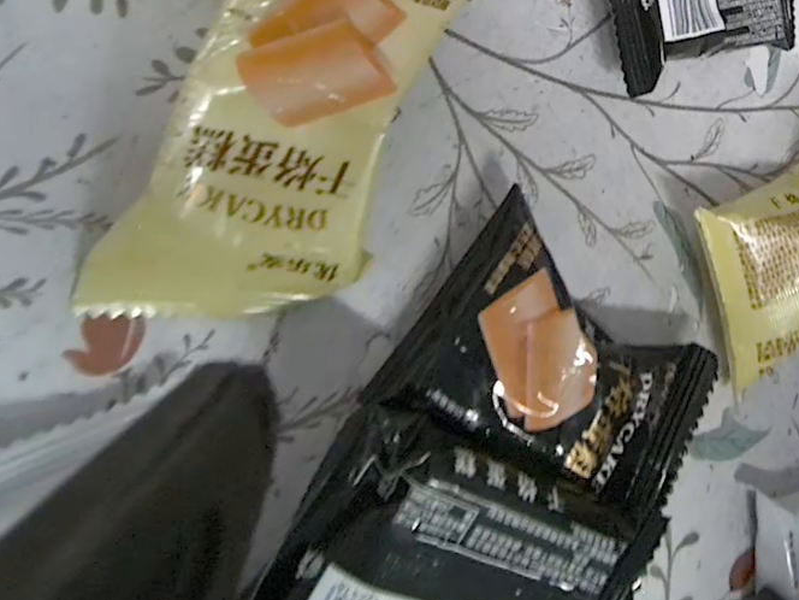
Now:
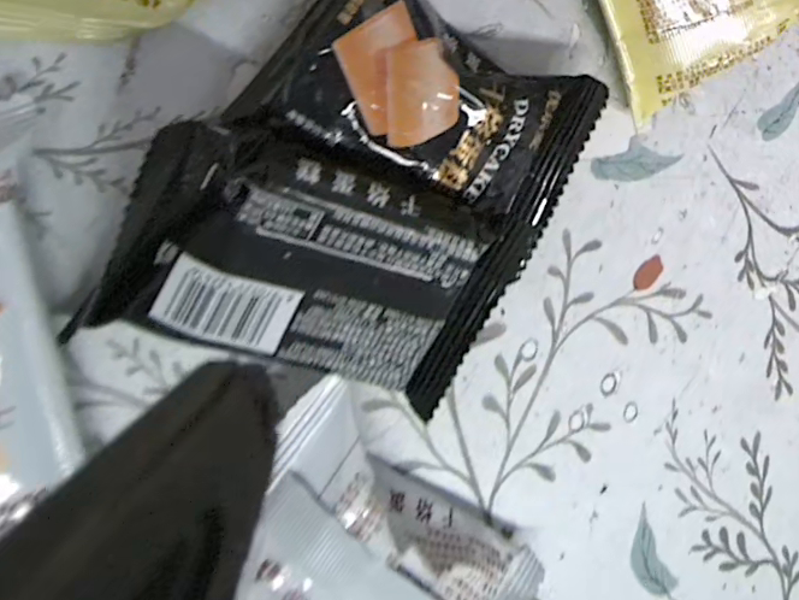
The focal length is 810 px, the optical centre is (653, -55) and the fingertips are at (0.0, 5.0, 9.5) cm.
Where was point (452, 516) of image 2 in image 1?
out of view
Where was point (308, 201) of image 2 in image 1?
[464, 498]
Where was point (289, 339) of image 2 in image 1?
out of view
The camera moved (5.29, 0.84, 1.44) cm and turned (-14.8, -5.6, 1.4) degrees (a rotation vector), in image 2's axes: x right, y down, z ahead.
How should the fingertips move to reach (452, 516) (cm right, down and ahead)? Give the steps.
In image 1: out of view, so can't triangulate
Estimated depth ≈ 20.5 cm
Right of the camera ≈ -5.0 cm
Down from the camera ≈ 13.6 cm
Offset = (right, down, depth) - fingertips = (-5.0, 13.6, 20.5) - (0.0, 5.0, 9.5) = (-5.0, 8.6, 11.0) cm
Between the fingers? no
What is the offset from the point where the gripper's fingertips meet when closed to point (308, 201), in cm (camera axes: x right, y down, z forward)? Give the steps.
In image 1: (464, 498)
Lens distortion: small
Corrected for the turn = (464, 498) rotated by (14.8, 5.6, -1.4) degrees = (573, 229)
Parallax in x = 573 - 308 = 265 px
Pixels from centre = 573 - 653 = -80 px
Depth = (focal length × move right - pixels from centre × move ahead) / parallax = (810 × 5.29 - (-80) × 1.44) / 265 = (4284.9 - (-115.2)) / 265 = 4400.1 / 265 = 16.6 cm
Right of the camera ≈ -7.0 cm
Down from the camera ≈ 4.9 cm
Offset = (right, down, depth) - fingertips = (-7.0, 4.9, 16.6) - (0.0, 5.0, 9.5) = (-7.0, -0.1, 7.1) cm
Between the fingers? no
